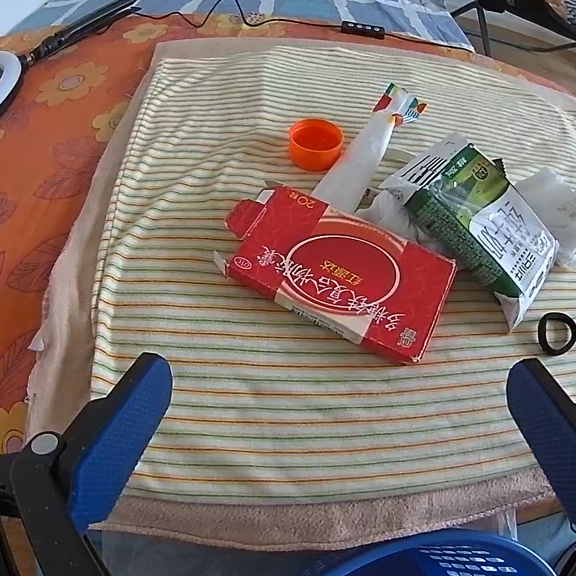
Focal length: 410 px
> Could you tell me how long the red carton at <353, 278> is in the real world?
The length of the red carton at <353, 278> is about 6.0 inches.
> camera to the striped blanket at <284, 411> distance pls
The photo places the striped blanket at <284, 411> at a depth of 8.8 inches.
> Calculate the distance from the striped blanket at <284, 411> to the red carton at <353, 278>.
In the real scene, the striped blanket at <284, 411> and the red carton at <353, 278> are separated by 3.7 inches, point to point.
